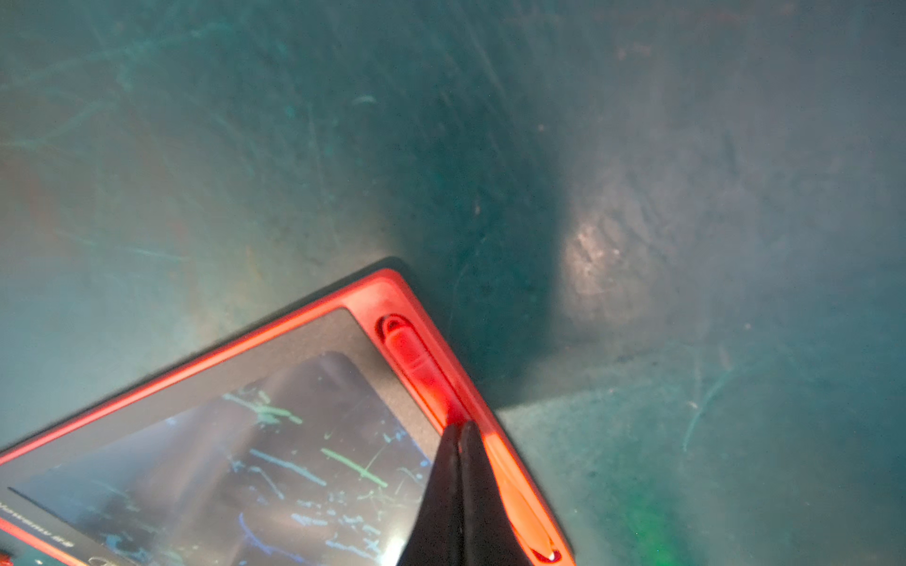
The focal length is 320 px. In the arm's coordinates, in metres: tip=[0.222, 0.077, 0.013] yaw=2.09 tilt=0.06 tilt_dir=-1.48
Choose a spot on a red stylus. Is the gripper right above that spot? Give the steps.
Red stylus: pixel (416, 362)
Going straight down, the gripper lands at: (457, 427)
Error right in the image ≈ -0.012 m
Error up in the image ≈ 0.026 m
Image right, in the arm's axes = (cos(yaw), sin(yaw)) = (cos(2.09), sin(2.09)) = (-0.496, 0.868)
Image up, in the arm's axes = (-sin(yaw), cos(yaw)) = (-0.868, -0.496)
Move = error right × image right + error up × image up = -0.012 × (-0.496, 0.868) + 0.026 × (-0.868, -0.496) = (-0.017, -0.023) m
Target = tip + move = (0.222, 0.077) + (-0.017, -0.023) = (0.205, 0.054) m
Distance to move = √((-0.017)² + (-0.023)²) = 0.029 m
Lined up (within 0.02 m)? 0.029 ≥ 0.02, so no
